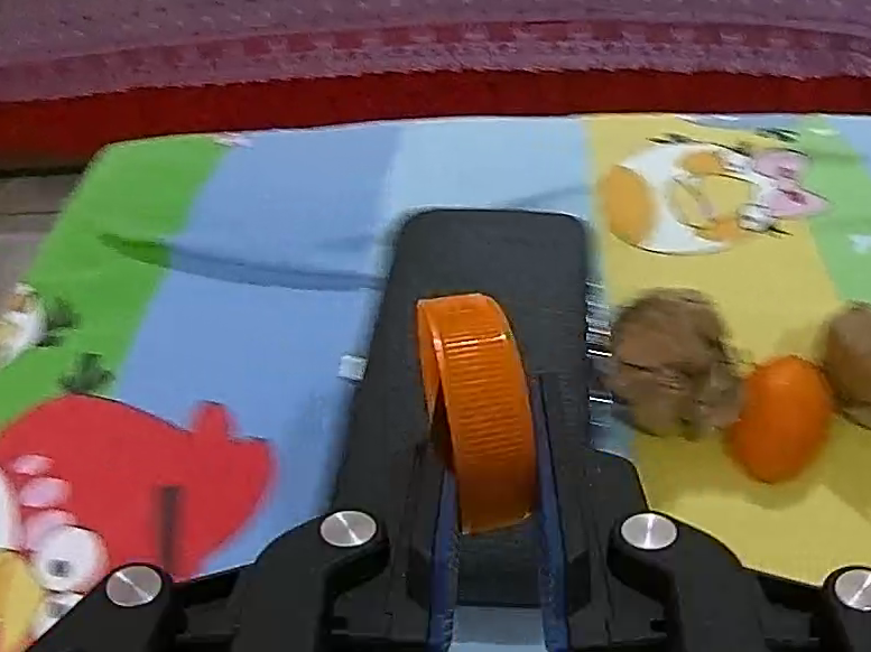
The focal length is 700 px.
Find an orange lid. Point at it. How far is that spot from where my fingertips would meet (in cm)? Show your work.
Where the fingertips would meet: pixel (493, 409), depth ≈ 13.1 cm
Orange lid: pixel (473, 368), depth ≈ 9.3 cm
Forward = object depth - fingertip depth = 9.3 - 13.1 = -3.8 cm
Right of the fingertips ≈ -0.3 cm
Down from the fingertips ≈ -1.6 cm
Total distance = √(forward² + right² + down²) = √((-3.8)² + (-0.3)² + (-1.6)²) = 4.1 cm
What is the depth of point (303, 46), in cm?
98.7
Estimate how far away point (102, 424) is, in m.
0.22
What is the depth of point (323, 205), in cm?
30.9
